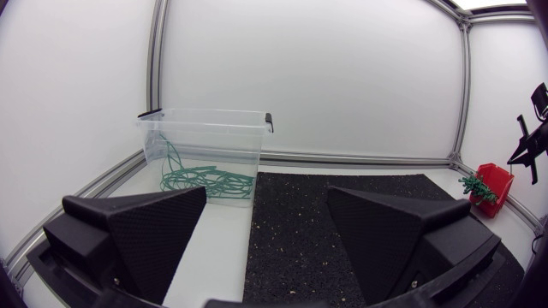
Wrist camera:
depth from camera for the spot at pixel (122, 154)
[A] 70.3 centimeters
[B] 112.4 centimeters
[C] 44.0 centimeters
[C]
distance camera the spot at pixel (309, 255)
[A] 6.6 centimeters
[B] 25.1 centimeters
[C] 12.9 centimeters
[B]
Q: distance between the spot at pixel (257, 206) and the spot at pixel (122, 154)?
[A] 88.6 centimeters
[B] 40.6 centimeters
[B]
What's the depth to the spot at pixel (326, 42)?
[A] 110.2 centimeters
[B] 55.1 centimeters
[B]
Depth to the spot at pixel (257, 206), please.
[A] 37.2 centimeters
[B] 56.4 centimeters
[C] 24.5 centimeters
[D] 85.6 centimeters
[A]
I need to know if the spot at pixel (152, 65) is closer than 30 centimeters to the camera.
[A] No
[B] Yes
[A]
